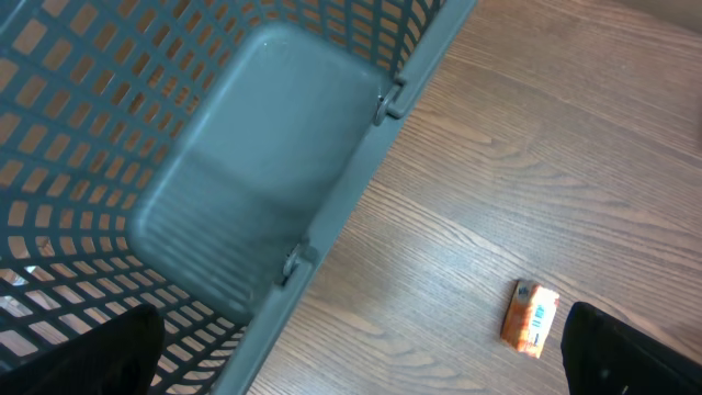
The lateral correction needed for the basket located at (203, 115) is to the left.
From the viewpoint of this photo, the basket located at (203, 115) is 471 millimeters away.
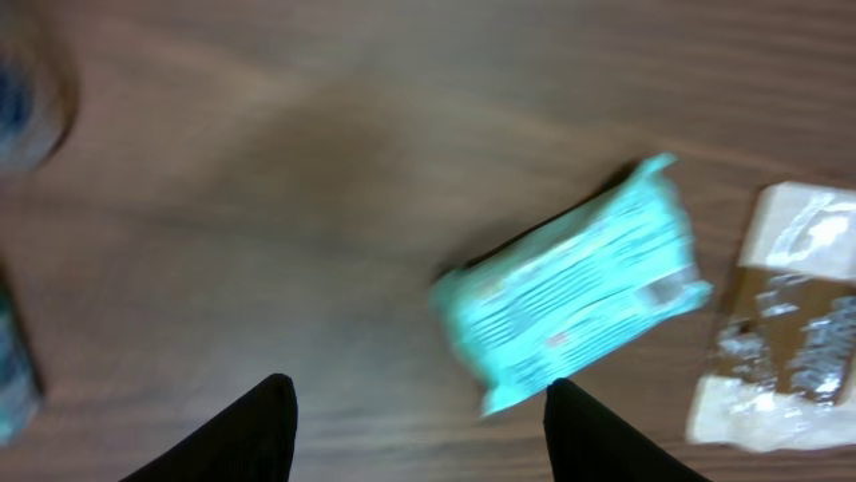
The lateral correction needed for the pale teal soft plastic packet located at (575, 289) is to the right.
From the viewpoint of this photo, the pale teal soft plastic packet located at (575, 289) is 195 millimeters away.
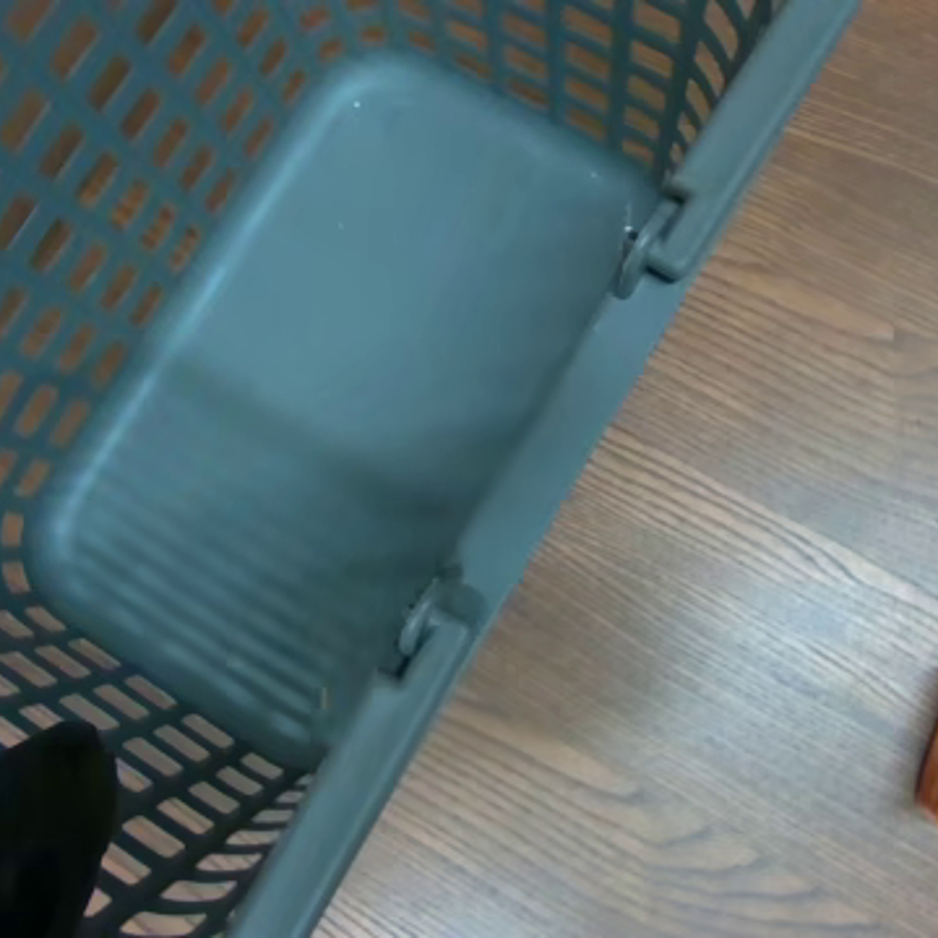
The lateral correction needed for the basket located at (209, 274) is to the left.
From the viewpoint of this photo, the basket located at (209, 274) is 464 millimeters away.
